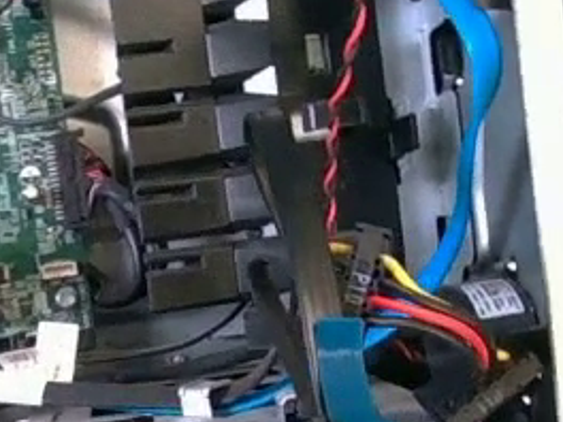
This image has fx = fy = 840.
Given the spot at 28,235 and the spot at 316,148, return the one closer to the camera. Format: JSON
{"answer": "spot at 316,148"}
Is the spot at 201,280 nearer than 10 cm to the camera or not? Format: JSON
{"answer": false}
What depth does the camera see the spot at 9,363 at (cm)? Format: JSON
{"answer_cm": 24.1}
Kindly provide the distance between the spot at 114,156 and the spot at 28,273. Give it in cm. Format: JSON
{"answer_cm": 5.4}
From this vantage point, how far off is the spot at 103,299 (cm)? Format: JSON
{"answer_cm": 30.9}
how far away is the spot at 28,273 from the camera in this shot
Give it in cm. Format: JSON
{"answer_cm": 30.5}
Quick one: depth of the spot at 114,156 (cm)? Format: JSON
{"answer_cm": 31.4}
